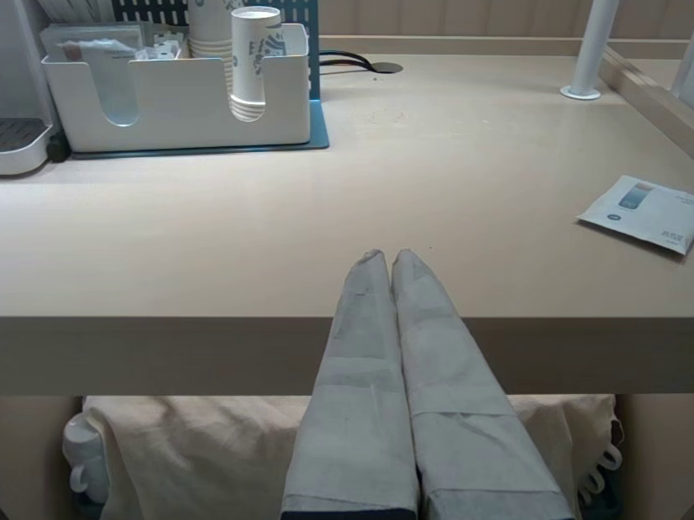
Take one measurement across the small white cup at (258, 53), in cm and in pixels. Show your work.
True size ≈ 5.5 cm
Edges: (233, 55), (284, 53)
Size in the image = sqrt((284 - 233)^2 + (55 - 53)^2) = 51 px
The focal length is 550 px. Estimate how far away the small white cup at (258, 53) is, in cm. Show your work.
Depth = focal length * true size / size in the image = 550 * 5.5 / 51 = 59.3 cm
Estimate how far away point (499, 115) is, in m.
0.734
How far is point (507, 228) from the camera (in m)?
0.517
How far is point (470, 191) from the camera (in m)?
0.571
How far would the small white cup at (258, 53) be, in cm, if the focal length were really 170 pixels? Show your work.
Depth = focal length * true size / size in the image = 170 * 5.5 / 51 = 18.3 cm
